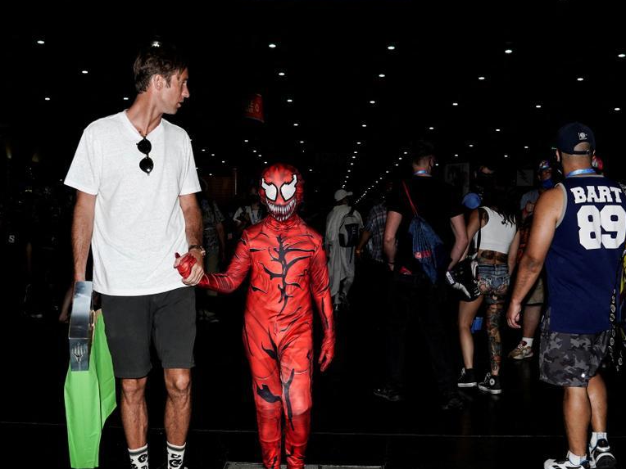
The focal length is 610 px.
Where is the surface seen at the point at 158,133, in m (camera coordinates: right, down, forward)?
(-0.80, -0.52, 3.15)

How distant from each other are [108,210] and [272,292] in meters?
0.91

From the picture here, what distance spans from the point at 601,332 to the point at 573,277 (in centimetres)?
36

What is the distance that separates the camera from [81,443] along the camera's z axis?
2.86 metres

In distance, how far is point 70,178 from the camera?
299 centimetres

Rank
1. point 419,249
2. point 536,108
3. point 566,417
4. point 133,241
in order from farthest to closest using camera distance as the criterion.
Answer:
point 536,108 → point 419,249 → point 566,417 → point 133,241

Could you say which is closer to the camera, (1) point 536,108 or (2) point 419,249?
(2) point 419,249

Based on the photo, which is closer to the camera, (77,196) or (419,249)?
(77,196)

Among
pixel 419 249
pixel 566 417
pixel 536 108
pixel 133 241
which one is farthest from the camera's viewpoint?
pixel 536 108

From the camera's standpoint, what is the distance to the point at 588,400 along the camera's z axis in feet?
11.6

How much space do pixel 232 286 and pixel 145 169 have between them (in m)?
0.73

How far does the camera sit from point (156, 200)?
3.05 metres

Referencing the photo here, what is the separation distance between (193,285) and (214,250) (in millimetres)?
5639

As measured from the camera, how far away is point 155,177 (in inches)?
121

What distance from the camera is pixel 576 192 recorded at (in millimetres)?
3467

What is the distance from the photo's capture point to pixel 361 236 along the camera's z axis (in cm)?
902

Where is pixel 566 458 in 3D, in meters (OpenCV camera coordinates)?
(1.52, 1.35, 3.65)

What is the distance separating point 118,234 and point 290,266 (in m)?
0.87

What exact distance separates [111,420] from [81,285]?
203cm

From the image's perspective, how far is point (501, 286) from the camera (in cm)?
570

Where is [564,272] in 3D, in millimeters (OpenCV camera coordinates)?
(1428, 217, 3489)

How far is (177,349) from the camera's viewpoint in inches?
120
